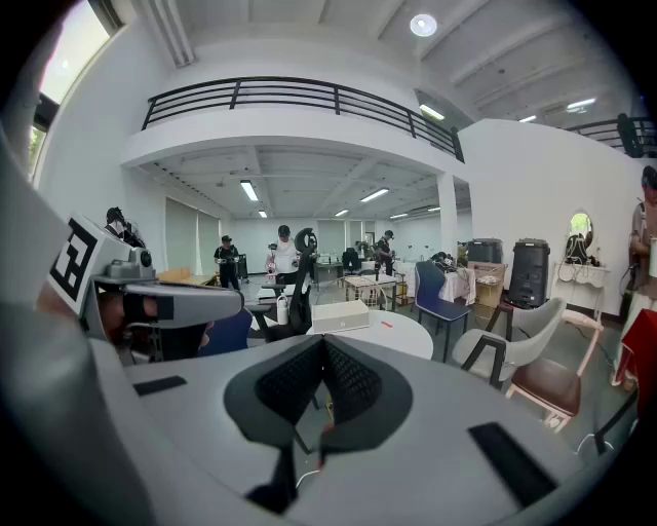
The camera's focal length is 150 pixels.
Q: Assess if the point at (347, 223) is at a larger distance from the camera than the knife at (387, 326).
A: yep
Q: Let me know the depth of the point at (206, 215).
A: approximately 4.33 m
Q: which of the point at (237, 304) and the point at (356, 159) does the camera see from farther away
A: the point at (356, 159)
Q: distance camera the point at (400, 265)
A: approximately 3.06 m
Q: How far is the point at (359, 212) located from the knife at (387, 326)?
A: approximately 5.14 m
